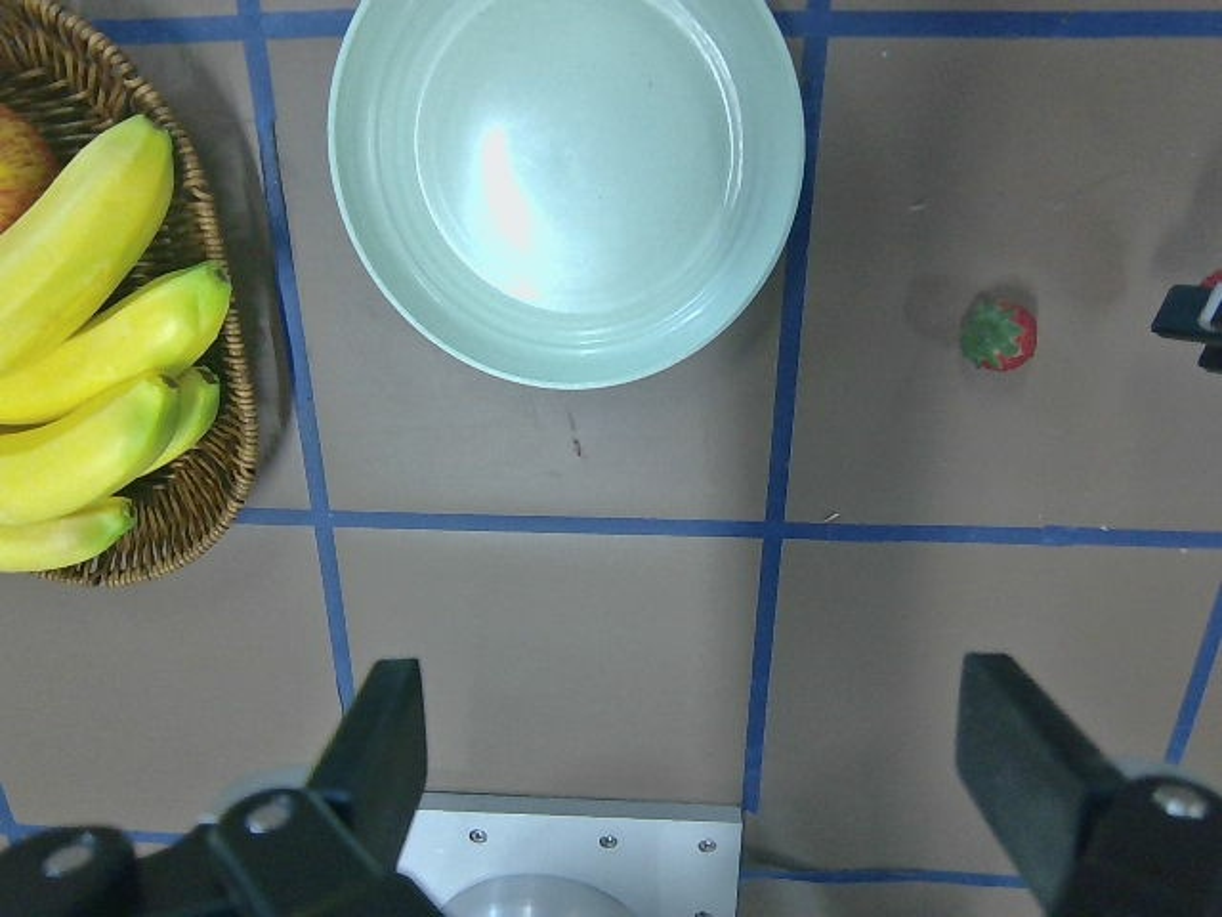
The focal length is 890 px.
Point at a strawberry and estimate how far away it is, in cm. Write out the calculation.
Location: (999, 325)
Edge pixels: (998, 298), (998, 369)
Apparent span = 369 - 298 = 71 px
Real span ≈ 3.2 cm
Depth = focal length * real span / apparent span = 890 * 3.2 / 71 = 40.1 cm
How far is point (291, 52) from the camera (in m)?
0.380
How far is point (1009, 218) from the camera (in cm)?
39.4
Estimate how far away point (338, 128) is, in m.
0.367
